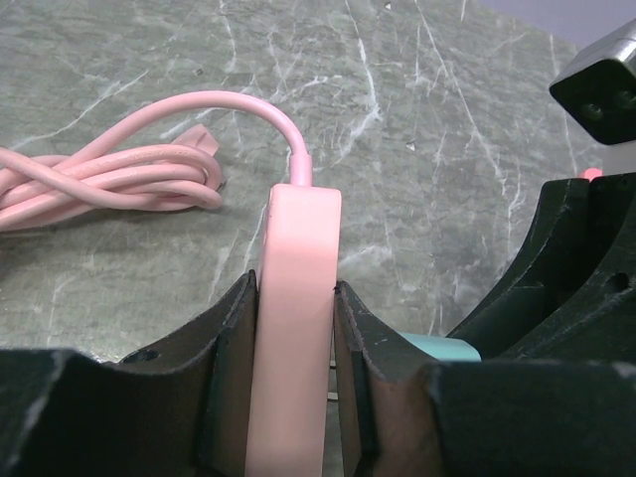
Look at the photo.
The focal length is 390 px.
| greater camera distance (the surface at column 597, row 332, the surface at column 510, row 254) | the surface at column 510, row 254 |
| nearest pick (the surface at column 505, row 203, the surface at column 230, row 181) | the surface at column 230, row 181 |
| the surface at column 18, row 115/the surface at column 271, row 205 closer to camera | the surface at column 271, row 205 |
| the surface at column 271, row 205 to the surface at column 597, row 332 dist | 11.8 centimeters |
